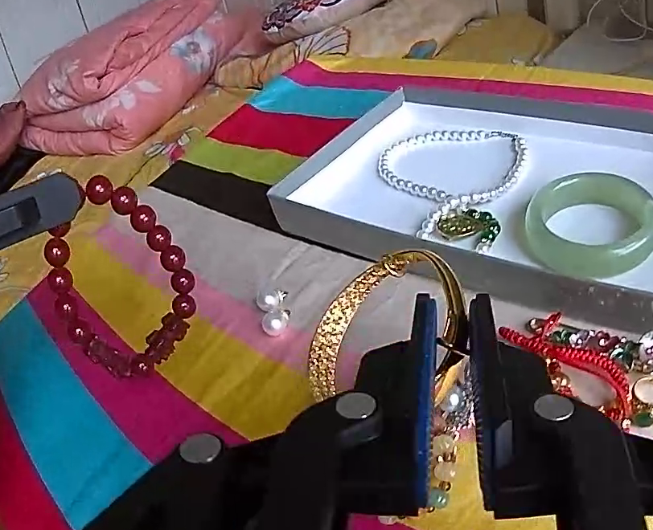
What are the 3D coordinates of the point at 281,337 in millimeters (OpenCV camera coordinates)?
(-27, 41, 281)

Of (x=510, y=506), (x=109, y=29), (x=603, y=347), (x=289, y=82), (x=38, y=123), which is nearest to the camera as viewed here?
(x=510, y=506)

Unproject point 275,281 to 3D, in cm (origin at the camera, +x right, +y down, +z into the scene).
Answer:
(-3.3, 1.1, 31.8)

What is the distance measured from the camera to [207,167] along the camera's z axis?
479mm

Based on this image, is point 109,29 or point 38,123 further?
point 38,123

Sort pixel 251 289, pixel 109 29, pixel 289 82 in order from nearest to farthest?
pixel 251 289
pixel 289 82
pixel 109 29

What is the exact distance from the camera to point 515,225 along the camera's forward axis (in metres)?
0.283

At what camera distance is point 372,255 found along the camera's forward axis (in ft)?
0.979

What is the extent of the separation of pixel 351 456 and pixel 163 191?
0.435 meters

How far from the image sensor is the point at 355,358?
0.822 ft

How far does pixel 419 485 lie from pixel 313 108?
48.5 cm

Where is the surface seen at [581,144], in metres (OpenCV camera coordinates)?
(0.185, -0.086, 0.320)

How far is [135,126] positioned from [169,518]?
3.788 ft

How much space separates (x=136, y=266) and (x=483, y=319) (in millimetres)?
335

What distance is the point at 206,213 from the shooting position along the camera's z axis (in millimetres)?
411

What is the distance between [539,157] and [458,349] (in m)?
0.255

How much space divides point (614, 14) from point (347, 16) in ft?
1.938

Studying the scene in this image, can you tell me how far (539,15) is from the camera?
97.8 centimetres

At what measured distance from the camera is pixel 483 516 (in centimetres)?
17.2

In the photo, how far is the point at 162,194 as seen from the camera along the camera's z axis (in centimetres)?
46.3

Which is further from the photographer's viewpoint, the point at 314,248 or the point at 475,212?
the point at 314,248

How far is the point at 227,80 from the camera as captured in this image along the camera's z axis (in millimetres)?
1186

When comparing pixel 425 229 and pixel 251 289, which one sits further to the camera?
pixel 251 289
